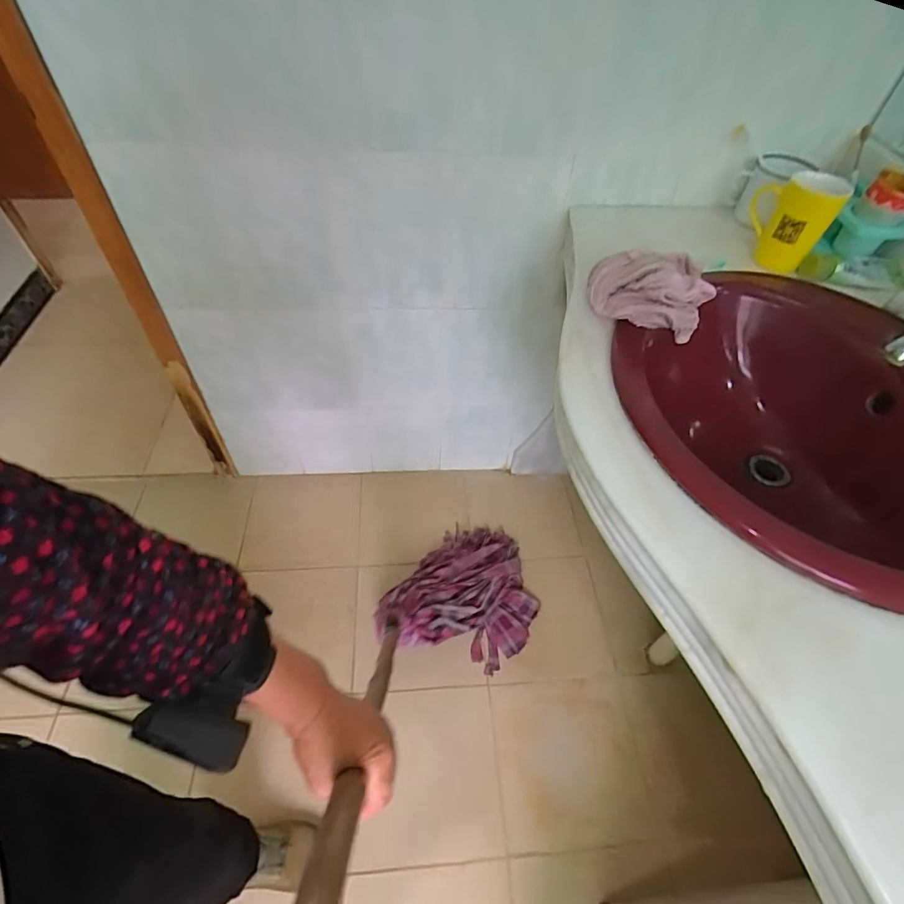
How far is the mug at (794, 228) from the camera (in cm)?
75.3
